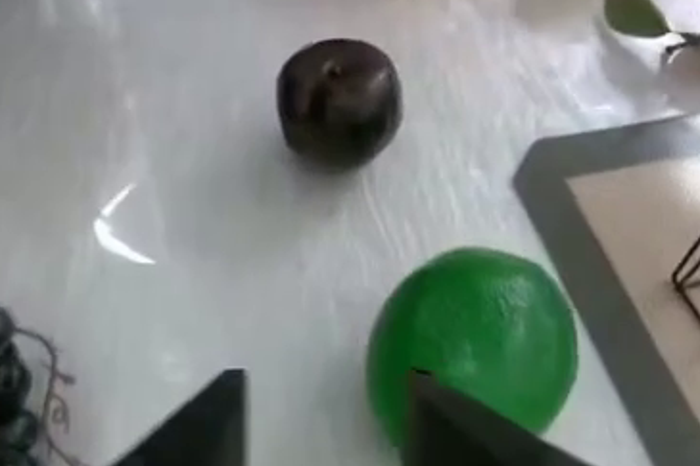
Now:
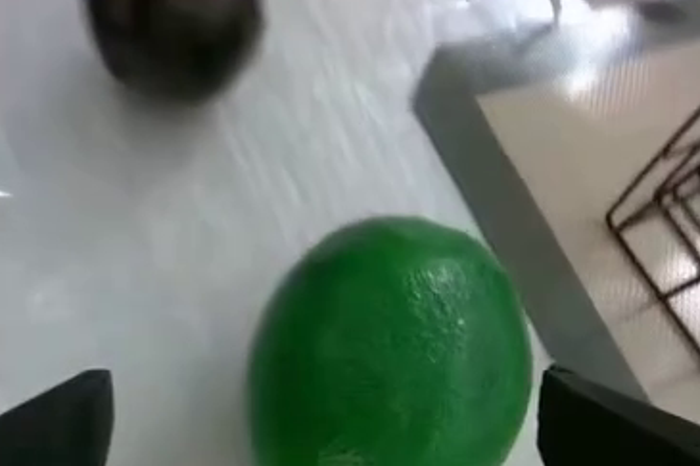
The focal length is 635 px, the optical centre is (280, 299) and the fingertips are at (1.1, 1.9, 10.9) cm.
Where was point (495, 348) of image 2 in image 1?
[544, 328]
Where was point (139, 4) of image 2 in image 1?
[316, 101]
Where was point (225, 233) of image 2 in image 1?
[358, 261]
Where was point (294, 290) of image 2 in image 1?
[401, 297]
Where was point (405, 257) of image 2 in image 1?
[481, 271]
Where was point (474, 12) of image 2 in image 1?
[572, 116]
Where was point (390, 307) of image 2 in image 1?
[467, 302]
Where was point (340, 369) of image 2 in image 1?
[431, 335]
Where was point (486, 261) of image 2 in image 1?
[543, 278]
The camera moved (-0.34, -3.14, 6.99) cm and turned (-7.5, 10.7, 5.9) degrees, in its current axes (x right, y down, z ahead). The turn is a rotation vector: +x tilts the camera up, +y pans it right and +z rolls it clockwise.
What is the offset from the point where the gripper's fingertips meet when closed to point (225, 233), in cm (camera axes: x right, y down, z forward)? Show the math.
In image 1: (358, 261)
Lens distortion: small
Corrected for the turn = (358, 261) rotated by (7.5, -10.7, -5.9) degrees = (231, 175)
Parallax in y = 175 - 233 = -58 px
Pixels from centre = 175 - 299 = -124 px
Depth = (focal length * move down - pixels from centre * move ahead) / parallax = (635 * (-3.14) - (-124) * 6.99) / (-58) = (-1993.9 - (-866.76)) / (-58) = -1127.14 / (-58) = 19.4 cm
Right of the camera = (x - centre x) * depth / focal length = (225 - 280) * 19.4 / 635 = -1.7 cm
Down from the camera = (y - centre y) * depth / focal length = (233 - 299) * 19.4 / 635 = -2.0 cm
Offset = (right, down, depth) - fingertips = (-1.7, -2.0, 19.4) - (1.1, 1.9, 10.9) = (-2.8, -3.9, 8.5) cm
Would closing now pinch that exact spot? no
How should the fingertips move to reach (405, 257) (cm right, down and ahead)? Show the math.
In image 1: (481, 271)
Lens distortion: small
Corrected for the turn = (481, 271) rotated by (7.5, -10.7, -5.9) degrees = (351, 175)
Parallax in y = 175 - 257 = -82 px
Pixels from centre = 175 - 299 = -124 px
Depth = (focal length * move down - pixels from centre * move ahead) / parallax = (635 * (-3.14) - (-124) * 6.99) / (-82) = (-1993.9 - (-866.76)) / (-82) = -1127.14 / (-82) = 13.7 cm
Right of the camera = (x - centre x) * depth / focal length = (405 - 280) * 13.7 / 635 = 2.7 cm
Down from the camera = (y - centre y) * depth / focal length = (257 - 299) * 13.7 / 635 = -0.9 cm
Offset = (right, down, depth) - fingertips = (2.7, -0.9, 13.7) - (1.1, 1.9, 10.9) = (1.6, -2.8, 2.8) cm
Would closing now pinch that exact spot? no
